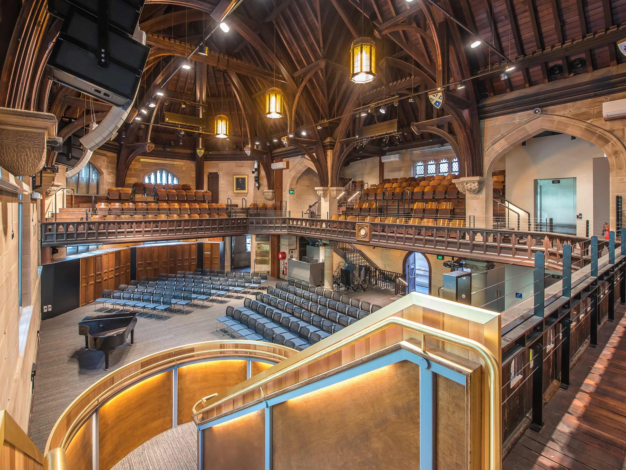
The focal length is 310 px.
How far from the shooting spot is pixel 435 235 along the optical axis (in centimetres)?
985

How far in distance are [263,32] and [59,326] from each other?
12.6m

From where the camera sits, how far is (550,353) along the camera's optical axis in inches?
101

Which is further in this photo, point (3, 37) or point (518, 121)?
point (518, 121)

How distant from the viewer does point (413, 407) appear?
146cm

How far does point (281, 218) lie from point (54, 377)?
442 inches

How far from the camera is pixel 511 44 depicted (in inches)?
354

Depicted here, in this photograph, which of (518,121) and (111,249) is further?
(111,249)

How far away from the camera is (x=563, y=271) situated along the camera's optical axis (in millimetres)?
3044

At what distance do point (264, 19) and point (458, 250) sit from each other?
1074 centimetres

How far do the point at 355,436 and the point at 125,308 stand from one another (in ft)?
41.8

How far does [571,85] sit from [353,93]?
7220 mm

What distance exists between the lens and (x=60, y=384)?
663 centimetres

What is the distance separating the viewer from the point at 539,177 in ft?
37.9

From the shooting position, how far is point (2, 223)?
2.75 metres

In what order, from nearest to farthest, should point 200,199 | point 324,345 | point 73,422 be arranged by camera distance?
point 324,345
point 73,422
point 200,199

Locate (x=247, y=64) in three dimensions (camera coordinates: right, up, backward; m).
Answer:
(-2.75, 7.05, -12.85)

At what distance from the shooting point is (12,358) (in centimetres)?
348

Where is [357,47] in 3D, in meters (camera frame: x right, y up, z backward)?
(0.98, 4.16, -6.94)

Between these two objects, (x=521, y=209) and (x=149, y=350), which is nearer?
(x=149, y=350)

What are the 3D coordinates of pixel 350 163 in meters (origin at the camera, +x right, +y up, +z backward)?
(2.32, 4.49, -19.61)

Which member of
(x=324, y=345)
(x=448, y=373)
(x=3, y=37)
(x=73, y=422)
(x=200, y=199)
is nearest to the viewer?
(x=448, y=373)

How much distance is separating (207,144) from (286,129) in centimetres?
596
